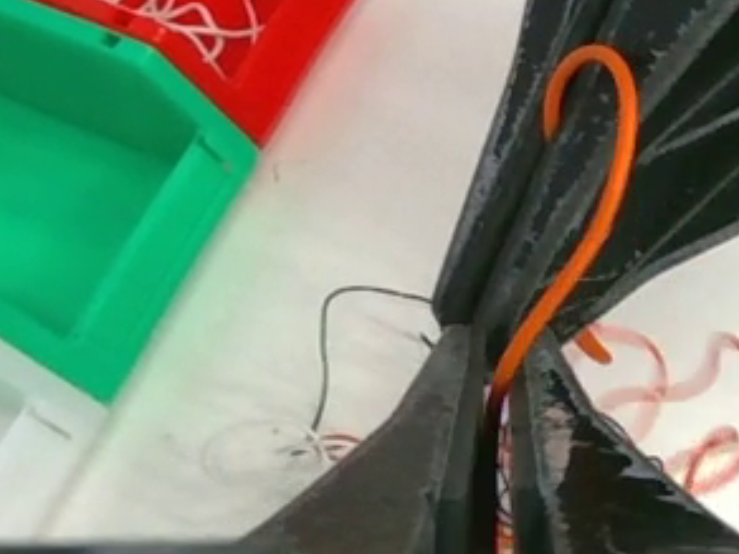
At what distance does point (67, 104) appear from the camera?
1.600ft

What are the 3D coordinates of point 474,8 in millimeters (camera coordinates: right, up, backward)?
(52, 132, -528)

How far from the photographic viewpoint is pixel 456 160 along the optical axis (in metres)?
0.495

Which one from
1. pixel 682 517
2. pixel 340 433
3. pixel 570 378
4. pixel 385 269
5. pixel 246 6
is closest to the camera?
pixel 682 517

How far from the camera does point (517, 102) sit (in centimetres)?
14.4

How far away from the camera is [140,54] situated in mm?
429

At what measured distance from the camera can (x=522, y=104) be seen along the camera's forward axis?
0.143m

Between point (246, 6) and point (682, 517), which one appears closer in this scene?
point (682, 517)

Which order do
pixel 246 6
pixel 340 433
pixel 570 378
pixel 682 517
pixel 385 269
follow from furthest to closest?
1. pixel 246 6
2. pixel 385 269
3. pixel 340 433
4. pixel 570 378
5. pixel 682 517

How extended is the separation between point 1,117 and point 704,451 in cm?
33.9

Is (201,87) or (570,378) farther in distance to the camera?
(201,87)

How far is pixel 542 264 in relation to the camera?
0.467ft

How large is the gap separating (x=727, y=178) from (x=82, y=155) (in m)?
0.389

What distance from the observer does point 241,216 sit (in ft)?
1.595

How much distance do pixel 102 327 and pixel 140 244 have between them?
0.035 meters

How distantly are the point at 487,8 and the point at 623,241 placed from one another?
1.309ft

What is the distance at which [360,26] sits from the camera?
52.5 cm

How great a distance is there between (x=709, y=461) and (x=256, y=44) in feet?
0.836

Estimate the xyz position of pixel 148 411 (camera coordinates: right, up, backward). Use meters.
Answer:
(-0.086, -0.052, -0.453)

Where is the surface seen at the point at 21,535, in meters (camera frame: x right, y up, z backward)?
(-0.125, -0.094, -0.426)

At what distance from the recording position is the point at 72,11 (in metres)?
0.438

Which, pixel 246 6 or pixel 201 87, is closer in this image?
pixel 201 87

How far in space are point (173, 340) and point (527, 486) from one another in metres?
0.387
